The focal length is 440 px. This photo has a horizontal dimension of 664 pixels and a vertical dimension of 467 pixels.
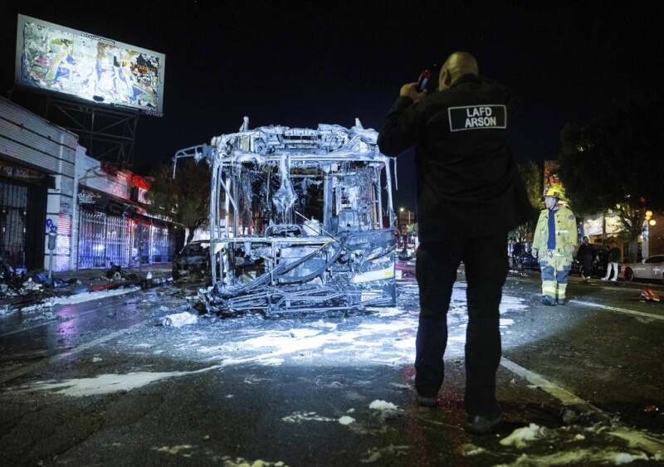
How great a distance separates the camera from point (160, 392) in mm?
3117

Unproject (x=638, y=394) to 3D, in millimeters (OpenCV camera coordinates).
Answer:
(2027, 1064, 2939)

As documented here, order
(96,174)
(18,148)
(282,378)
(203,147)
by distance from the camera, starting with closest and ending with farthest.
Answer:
(282,378) < (203,147) < (18,148) < (96,174)

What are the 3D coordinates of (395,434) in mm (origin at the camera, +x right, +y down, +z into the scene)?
(326, 1032, 2285)

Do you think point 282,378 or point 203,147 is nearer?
point 282,378

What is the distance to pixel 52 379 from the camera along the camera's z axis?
3.62 metres

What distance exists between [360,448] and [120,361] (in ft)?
9.85

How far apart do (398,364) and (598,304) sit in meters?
5.90

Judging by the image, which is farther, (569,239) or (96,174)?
(96,174)

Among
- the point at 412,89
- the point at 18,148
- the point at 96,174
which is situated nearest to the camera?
the point at 412,89

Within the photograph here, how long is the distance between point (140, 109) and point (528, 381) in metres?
25.3

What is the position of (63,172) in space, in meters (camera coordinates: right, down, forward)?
(-11.53, -2.60, 19.11)

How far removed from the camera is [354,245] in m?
6.93

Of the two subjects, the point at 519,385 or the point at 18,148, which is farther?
the point at 18,148

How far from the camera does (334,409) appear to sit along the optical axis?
2676 millimetres

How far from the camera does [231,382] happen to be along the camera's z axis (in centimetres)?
332

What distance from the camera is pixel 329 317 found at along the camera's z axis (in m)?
6.84

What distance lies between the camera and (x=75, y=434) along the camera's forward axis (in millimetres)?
2412

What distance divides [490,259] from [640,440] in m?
1.10

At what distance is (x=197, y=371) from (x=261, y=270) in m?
4.42

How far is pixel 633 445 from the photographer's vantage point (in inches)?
82.2

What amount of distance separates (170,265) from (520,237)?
1225 inches

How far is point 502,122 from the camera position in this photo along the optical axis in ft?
8.15
